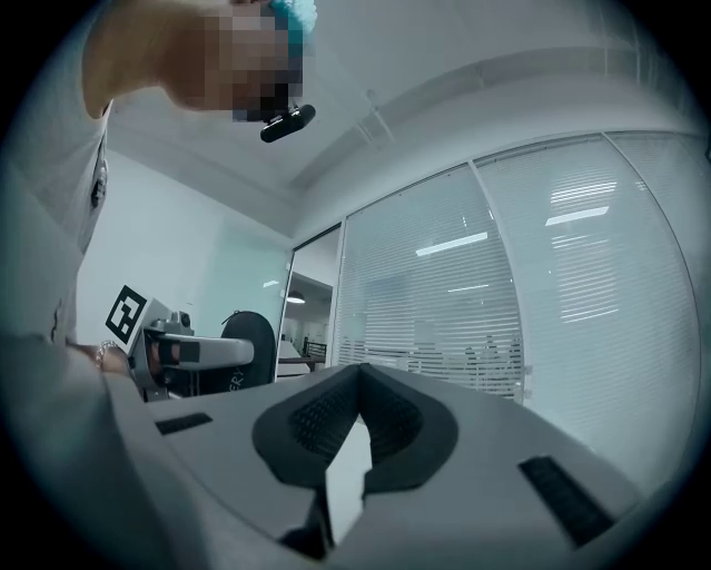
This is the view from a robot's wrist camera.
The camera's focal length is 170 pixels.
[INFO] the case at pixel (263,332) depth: 7.1 in.
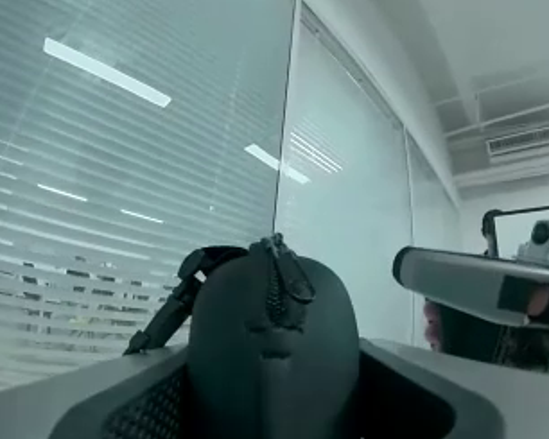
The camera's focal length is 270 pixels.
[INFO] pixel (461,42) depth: 72.9 in.
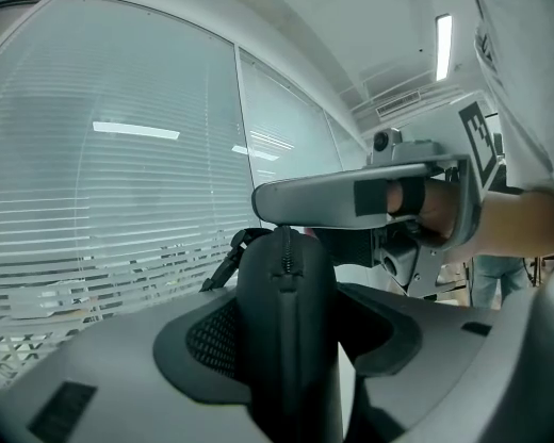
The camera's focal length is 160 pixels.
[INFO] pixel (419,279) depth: 3.7 in.
